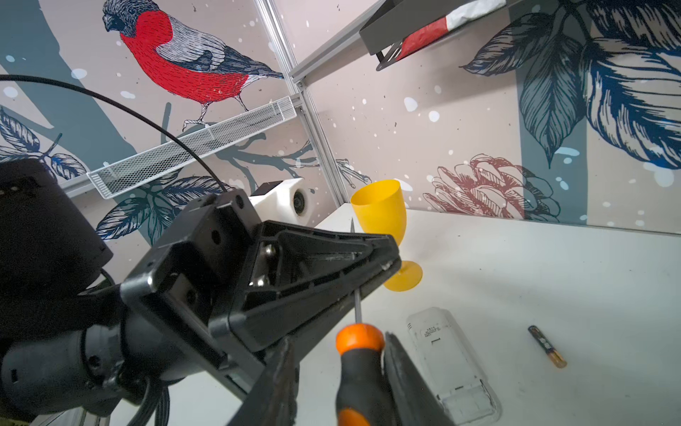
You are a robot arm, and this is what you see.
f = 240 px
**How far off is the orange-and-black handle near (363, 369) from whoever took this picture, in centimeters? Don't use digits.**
eight centimetres

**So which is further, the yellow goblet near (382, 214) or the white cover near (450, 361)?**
the yellow goblet

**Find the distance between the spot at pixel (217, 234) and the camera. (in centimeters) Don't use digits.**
twelve centimetres

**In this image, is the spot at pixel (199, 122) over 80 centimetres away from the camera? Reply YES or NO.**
NO

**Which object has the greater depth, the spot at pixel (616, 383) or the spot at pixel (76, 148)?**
the spot at pixel (76, 148)

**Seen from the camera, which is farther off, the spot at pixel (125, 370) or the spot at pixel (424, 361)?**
the spot at pixel (424, 361)

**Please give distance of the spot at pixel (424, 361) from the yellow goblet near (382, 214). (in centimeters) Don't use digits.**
eighteen centimetres

